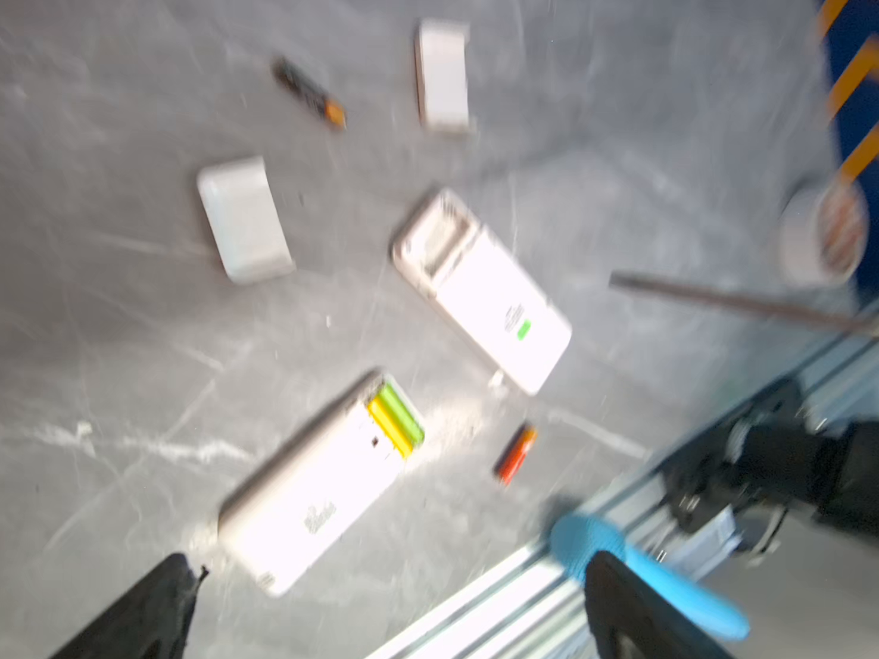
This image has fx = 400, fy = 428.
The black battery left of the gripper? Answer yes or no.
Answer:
Yes
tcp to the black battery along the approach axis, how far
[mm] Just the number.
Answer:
202
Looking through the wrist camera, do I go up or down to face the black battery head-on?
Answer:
up
